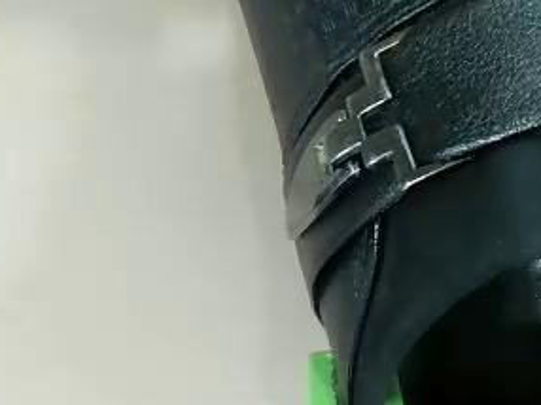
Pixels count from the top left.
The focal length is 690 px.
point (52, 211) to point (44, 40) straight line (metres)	0.046
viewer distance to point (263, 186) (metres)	0.180
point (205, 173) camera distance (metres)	0.178
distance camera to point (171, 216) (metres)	0.181
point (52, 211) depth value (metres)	0.178
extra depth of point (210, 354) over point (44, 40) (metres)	0.033
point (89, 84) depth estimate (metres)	0.168
